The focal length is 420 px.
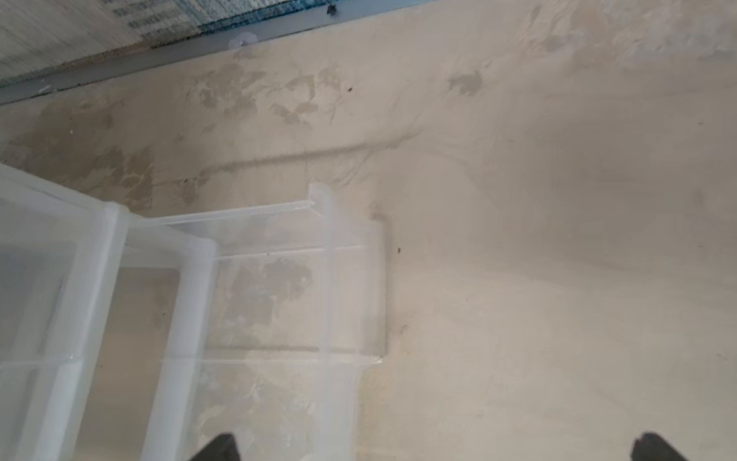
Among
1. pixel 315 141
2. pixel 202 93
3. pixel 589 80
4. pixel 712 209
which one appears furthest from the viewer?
pixel 202 93

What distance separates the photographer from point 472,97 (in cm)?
25.7

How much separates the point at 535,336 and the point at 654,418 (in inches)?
2.38

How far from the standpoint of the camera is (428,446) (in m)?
0.213

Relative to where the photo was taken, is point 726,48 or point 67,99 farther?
point 67,99

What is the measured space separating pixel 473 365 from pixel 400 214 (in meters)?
0.093

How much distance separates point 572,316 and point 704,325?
0.189ft

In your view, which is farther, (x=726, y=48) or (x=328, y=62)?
(x=328, y=62)

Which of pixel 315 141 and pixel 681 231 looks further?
pixel 315 141

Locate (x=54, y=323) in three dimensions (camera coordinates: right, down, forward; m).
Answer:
(-0.149, 0.041, 0.232)

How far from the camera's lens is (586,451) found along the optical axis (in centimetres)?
18.0

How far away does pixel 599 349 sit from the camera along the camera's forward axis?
0.615 feet

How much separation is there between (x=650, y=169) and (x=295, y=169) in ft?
0.732

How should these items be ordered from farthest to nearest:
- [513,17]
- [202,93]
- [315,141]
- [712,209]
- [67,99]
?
1. [67,99]
2. [202,93]
3. [315,141]
4. [513,17]
5. [712,209]

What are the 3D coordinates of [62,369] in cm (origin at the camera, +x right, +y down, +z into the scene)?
(-14.4, 6.3, 23.1)

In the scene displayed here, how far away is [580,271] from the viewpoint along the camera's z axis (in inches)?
7.90

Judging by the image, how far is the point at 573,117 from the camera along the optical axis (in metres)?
0.224

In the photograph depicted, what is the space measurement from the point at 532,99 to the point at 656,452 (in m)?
0.201

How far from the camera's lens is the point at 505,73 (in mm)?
252

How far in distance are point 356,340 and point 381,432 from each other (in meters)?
0.048

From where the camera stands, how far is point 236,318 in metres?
0.291

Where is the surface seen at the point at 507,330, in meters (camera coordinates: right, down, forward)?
(0.073, 0.048, 0.210)

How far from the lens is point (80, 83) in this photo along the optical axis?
0.469 m
